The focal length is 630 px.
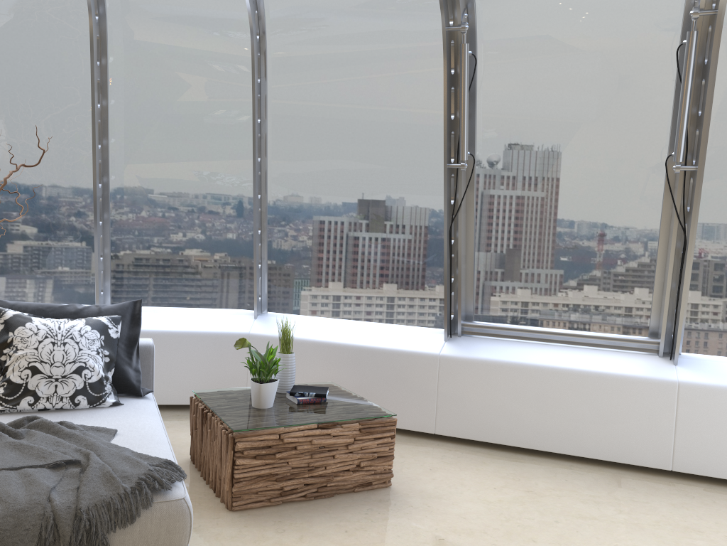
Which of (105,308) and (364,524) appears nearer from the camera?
(364,524)

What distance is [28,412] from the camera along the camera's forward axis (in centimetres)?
314

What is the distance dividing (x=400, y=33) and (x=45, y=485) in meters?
3.52

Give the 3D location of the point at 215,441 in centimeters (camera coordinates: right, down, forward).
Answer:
(-80, 91, 340)

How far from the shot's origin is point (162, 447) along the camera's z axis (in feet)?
9.26

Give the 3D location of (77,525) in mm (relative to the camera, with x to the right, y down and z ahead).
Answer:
(-966, 853, 2128)

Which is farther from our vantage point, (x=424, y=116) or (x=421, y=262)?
(x=421, y=262)

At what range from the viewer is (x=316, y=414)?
3.51 metres

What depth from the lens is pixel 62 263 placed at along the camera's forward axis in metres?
5.07

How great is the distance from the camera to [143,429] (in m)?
3.02

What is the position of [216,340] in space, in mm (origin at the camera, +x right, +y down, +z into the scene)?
(-1158, 527, 4948)

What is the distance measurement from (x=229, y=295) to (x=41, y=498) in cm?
336

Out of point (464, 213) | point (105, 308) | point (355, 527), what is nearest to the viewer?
point (355, 527)

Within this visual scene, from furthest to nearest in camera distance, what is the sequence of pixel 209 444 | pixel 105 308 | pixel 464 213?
pixel 464 213, pixel 105 308, pixel 209 444

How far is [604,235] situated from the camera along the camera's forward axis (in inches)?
172

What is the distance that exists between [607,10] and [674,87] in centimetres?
64

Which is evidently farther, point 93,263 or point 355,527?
point 93,263

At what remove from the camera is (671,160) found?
13.3 ft

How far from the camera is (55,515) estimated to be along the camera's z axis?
2111 millimetres

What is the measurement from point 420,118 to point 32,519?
348 centimetres

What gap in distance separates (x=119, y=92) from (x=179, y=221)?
1.08 m

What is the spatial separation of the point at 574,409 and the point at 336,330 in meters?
1.84

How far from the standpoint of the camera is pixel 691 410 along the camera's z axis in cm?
395
